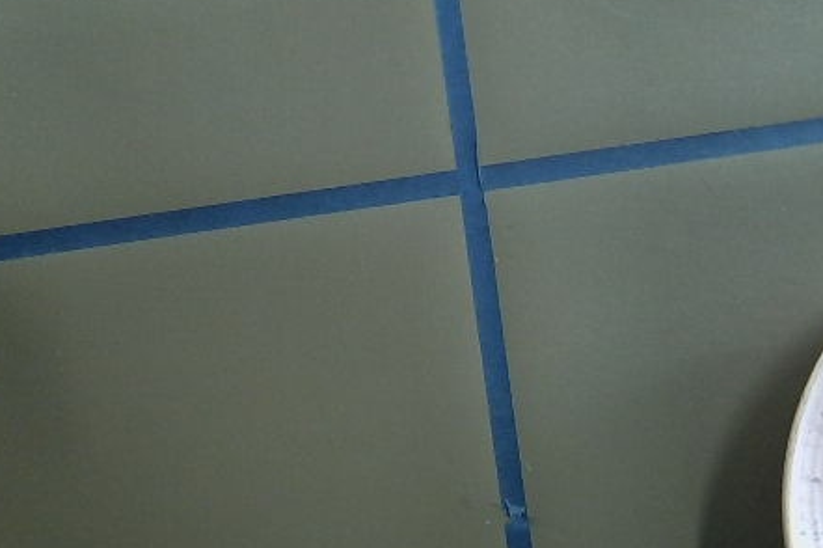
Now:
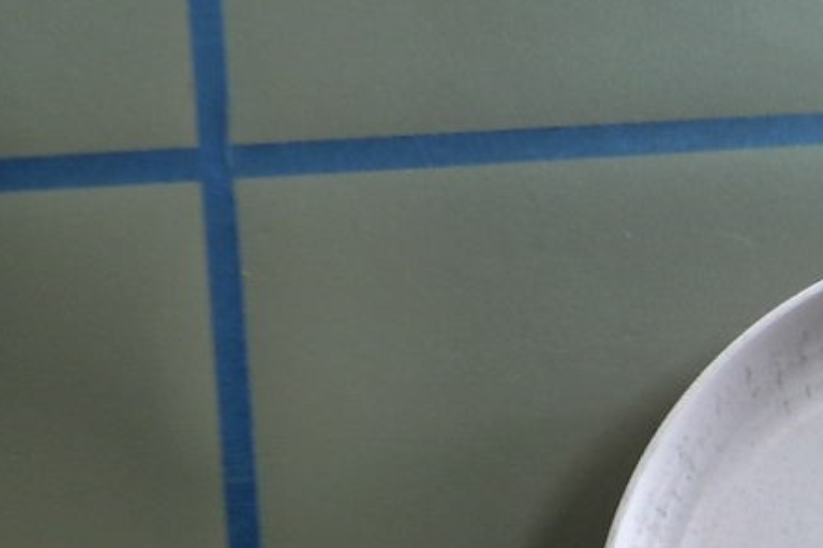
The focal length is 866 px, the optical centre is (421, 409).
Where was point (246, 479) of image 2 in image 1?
[506, 413]
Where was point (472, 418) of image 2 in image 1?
[671, 356]
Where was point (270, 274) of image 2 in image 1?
[515, 259]
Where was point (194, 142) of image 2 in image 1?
[453, 166]
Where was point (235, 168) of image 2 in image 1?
[484, 183]
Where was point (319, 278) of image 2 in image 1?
[551, 259]
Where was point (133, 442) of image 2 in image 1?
[422, 390]
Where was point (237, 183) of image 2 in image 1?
[487, 194]
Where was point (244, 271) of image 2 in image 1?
[496, 258]
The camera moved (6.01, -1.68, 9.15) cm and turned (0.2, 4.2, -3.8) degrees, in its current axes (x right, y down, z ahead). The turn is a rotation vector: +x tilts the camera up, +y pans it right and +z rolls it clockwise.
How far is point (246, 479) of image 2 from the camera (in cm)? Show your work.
Same point in image 1: (506, 413)
Lens distortion: small
Without the rotation = (506, 413) rotated by (-0.2, -4.2, 3.8) degrees = (442, 419)
Shift in x = 442 - 246 = 196 px
Pixels from centre = 442 - 421 = 21 px
Depth = (focal length × move right - pixels from centre × move ahead) / shift = (866 × 6.01 - 21 × 9.15) / 196 = (5204.66 - 192.15) / 196 = 5012.51 / 196 = 25.6 cm
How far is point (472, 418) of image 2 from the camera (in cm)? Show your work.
Same point in image 1: (671, 356)
Lens distortion: small
Without the rotation = (671, 356) rotated by (-0.2, -4.2, 3.8) degrees = (606, 374)
Shift in x = 606 - 472 = 134 px
Pixels from centre = 606 - 421 = 185 px
Depth = (focal length × move right - pixels from centre × move ahead) / shift = (866 × 6.01 - 185 × 9.15) / 134 = (5204.66 - 1692.75) / 134 = 3511.91 / 134 = 26.2 cm
